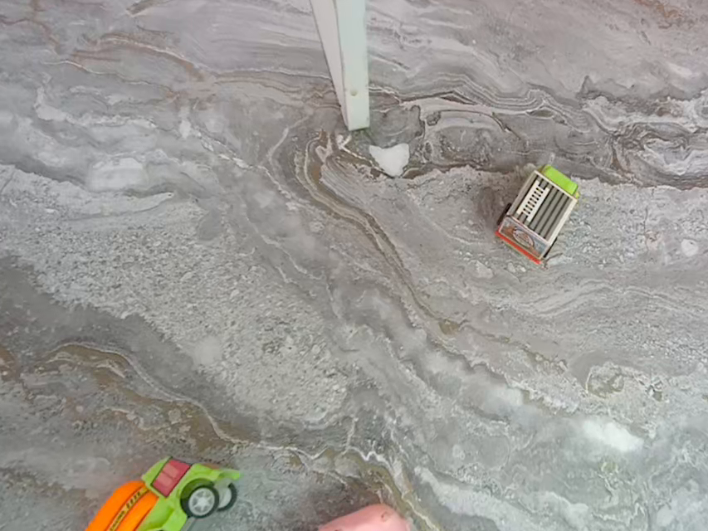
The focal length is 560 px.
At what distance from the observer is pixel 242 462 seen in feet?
0.877

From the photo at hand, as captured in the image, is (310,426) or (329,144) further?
(329,144)

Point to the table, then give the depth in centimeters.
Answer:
(662, 339), 27.4 centimeters

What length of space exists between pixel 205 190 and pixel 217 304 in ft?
0.180

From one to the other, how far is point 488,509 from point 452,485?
20mm

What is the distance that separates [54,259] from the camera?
0.297 m

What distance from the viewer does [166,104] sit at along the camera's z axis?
0.319m

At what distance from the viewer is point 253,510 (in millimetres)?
261

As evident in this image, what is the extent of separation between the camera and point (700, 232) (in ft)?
0.954

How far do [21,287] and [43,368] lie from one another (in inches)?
1.43

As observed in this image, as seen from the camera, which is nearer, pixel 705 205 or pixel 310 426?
pixel 310 426

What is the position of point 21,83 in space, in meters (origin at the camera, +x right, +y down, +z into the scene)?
(-0.152, -0.082, 0.323)

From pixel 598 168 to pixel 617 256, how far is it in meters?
0.052

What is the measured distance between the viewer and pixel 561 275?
0.286 m

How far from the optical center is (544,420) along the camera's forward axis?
0.266 metres

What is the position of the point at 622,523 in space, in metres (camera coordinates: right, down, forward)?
(0.130, 0.119, 0.249)

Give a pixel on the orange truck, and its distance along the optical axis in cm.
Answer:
(154, 521), 23.8 cm

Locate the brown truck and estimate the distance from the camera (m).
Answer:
(539, 214), 0.258 m

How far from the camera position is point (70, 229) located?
0.301 metres

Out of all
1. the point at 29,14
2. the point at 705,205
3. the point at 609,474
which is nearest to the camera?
the point at 609,474
